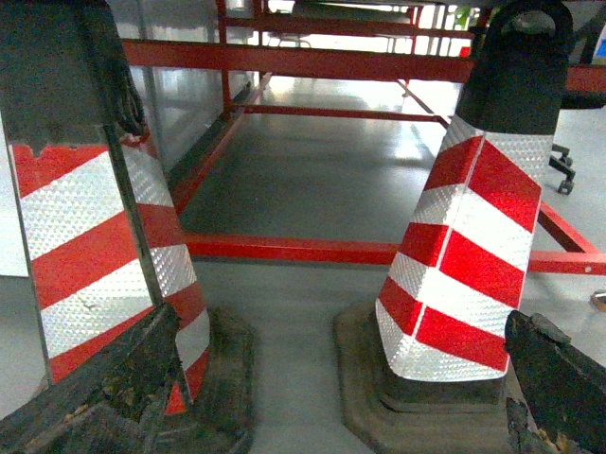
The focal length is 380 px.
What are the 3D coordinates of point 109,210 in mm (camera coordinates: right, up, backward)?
(-221, 29, -417)

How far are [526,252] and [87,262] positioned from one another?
57.1 centimetres

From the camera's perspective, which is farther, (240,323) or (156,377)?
(240,323)

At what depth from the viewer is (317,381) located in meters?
0.74

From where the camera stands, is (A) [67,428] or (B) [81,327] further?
(B) [81,327]

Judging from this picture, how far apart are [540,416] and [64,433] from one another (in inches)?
3.77

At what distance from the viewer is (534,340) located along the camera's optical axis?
0.292 feet

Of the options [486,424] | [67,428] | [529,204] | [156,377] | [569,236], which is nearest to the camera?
[67,428]

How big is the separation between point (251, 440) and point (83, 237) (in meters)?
0.42

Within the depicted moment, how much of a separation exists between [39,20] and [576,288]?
48.48 inches

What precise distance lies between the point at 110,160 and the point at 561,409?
429 millimetres

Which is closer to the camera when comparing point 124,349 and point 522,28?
point 124,349

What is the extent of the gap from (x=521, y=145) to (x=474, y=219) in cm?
10.9

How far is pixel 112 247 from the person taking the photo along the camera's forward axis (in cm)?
43.1

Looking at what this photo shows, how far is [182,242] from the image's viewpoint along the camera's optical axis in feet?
1.85

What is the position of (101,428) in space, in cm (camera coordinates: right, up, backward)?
(-3.8, -3.5, -6.8)

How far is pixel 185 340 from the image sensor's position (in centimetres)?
54.8

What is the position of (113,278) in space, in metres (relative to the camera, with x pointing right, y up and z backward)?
(-0.229, -0.049, -0.441)

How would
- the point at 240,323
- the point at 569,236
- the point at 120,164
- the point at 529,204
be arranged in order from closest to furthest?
the point at 120,164 → the point at 529,204 → the point at 240,323 → the point at 569,236

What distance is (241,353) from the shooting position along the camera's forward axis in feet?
2.35

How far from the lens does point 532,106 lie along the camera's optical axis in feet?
1.51

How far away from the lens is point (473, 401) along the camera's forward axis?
0.66 metres

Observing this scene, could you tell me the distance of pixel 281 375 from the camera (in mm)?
745
